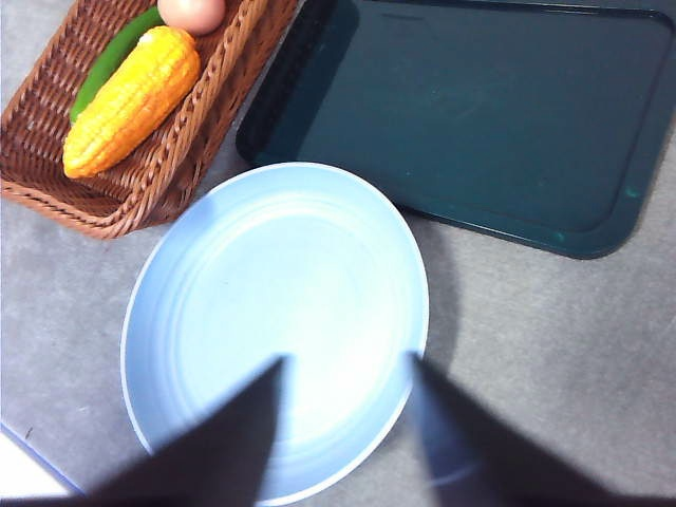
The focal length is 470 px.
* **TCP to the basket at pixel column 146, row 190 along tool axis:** 7 in
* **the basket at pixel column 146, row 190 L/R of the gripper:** left
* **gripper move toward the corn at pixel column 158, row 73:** left by 5 in, then up by 3 in, then forward by 11 in
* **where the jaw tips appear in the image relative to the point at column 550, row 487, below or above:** above
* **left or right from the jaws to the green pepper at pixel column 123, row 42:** left
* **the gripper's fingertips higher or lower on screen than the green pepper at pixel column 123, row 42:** lower
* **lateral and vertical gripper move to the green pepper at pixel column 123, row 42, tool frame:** left by 7 in, then up by 4 in
